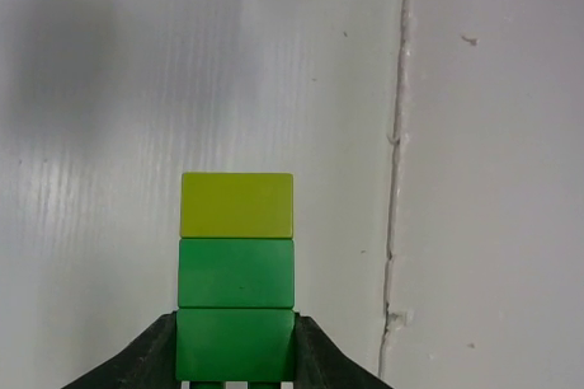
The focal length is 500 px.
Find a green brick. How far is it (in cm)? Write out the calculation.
Pixel: (225, 272)
Endpoints: (179, 273), (292, 273)
Apparent size = 292 - 179 = 113 px
Physical size ≈ 3.1 cm
Depth = focal length * physical size / apparent size = 500 * 3.1 / 113 = 13.7 cm
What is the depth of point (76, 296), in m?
0.239
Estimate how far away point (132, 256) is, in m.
0.245
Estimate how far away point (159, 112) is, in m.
0.245
